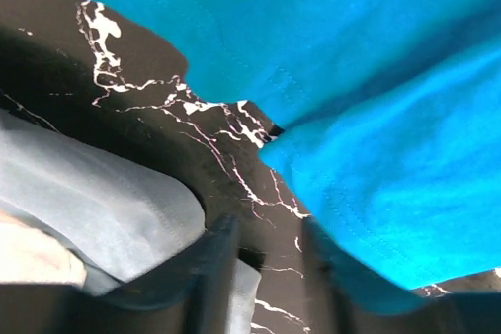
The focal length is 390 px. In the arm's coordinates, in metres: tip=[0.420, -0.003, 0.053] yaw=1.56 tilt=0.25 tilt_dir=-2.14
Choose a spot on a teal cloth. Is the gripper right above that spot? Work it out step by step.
Teal cloth: at (417, 60)
Going straight down, the gripper lands at: (284, 166)
Error right in the picture ≈ 0.044 m
Error up in the picture ≈ 0.055 m
Picture right, in the arm's axes = (cos(yaw), sin(yaw)) = (cos(1.56), sin(1.56)) = (0.011, 1.000)
Picture up, in the arm's axes = (-sin(yaw), cos(yaw)) = (-1.000, 0.011)
Move = error right × picture right + error up × picture up = 0.044 × (0.011, 1.000) + 0.055 × (-1.000, 0.011) = (-0.055, 0.045) m
Target = tip + move = (0.420, -0.003) + (-0.055, 0.045) = (0.365, 0.042) m
Distance to move = √((-0.055)² + 0.045²) = 0.071 m
Lined up (within 0.02 m)? 0.071 ≥ 0.02, so no
